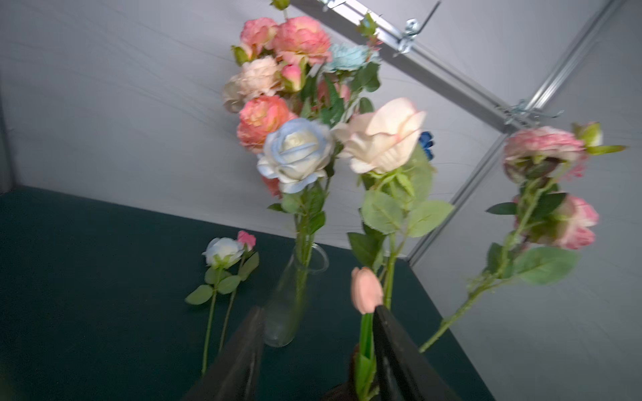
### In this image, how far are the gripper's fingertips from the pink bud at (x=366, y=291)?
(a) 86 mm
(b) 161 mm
(b) 161 mm

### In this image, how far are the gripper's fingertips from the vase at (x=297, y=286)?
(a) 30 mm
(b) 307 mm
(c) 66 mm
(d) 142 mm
(b) 307 mm

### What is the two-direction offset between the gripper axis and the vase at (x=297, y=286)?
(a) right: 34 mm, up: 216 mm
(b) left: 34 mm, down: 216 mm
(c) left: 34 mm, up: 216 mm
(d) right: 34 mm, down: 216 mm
(b) left: 34 mm, down: 216 mm

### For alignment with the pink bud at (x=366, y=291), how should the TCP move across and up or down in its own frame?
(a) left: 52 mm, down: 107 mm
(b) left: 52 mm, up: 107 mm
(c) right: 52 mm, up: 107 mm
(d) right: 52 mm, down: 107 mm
(d) right: 52 mm, down: 107 mm

